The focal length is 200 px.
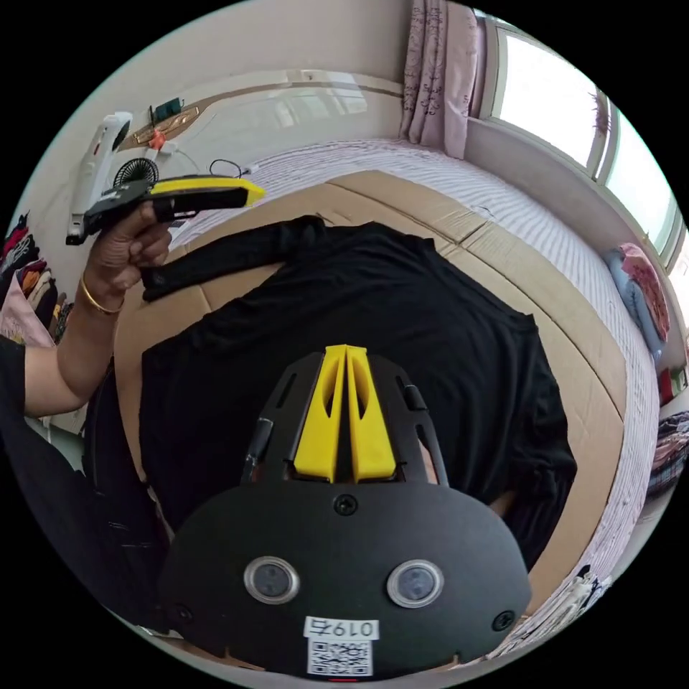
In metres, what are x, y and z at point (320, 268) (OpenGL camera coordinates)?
(-0.046, 0.147, -0.349)

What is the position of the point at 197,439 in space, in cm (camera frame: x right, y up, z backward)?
(-20.2, -12.3, -21.4)

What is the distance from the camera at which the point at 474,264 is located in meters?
0.39

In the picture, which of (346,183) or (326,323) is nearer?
(326,323)

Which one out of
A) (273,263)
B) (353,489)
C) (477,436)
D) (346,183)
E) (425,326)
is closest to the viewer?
(353,489)

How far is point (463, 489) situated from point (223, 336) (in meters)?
0.40

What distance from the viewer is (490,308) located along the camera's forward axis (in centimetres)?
32.0

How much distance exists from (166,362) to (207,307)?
4.93 inches

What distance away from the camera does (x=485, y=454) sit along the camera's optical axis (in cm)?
20.5

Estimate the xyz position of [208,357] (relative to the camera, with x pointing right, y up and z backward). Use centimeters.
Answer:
(-21.0, -1.3, -26.6)

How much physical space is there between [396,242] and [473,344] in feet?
0.87

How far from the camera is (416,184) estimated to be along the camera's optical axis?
0.60m

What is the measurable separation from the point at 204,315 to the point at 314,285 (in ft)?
0.70

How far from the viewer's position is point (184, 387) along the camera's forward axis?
24.4 centimetres

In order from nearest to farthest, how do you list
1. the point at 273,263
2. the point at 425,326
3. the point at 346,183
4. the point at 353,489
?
the point at 353,489
the point at 425,326
the point at 273,263
the point at 346,183

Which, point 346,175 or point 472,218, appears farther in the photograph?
point 346,175

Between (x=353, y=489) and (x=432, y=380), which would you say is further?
(x=432, y=380)

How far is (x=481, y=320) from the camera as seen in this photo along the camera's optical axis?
0.998 ft

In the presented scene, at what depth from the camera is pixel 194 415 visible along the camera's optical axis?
0.746 feet

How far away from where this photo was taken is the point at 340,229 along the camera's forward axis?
0.42 m

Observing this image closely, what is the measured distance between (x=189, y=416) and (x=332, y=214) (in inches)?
21.54

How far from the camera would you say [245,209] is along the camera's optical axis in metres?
0.52

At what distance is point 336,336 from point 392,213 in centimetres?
43.0
